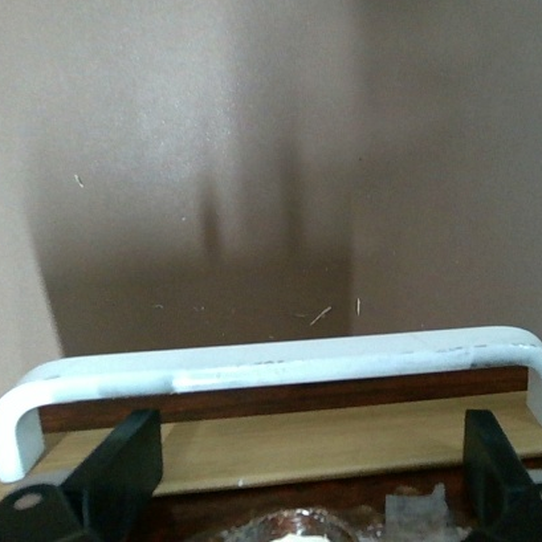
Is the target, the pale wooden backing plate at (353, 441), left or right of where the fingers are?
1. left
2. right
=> 2
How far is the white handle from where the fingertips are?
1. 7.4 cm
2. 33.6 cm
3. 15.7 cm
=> 1
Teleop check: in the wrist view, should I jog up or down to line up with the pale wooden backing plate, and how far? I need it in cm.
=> down 0.6 cm
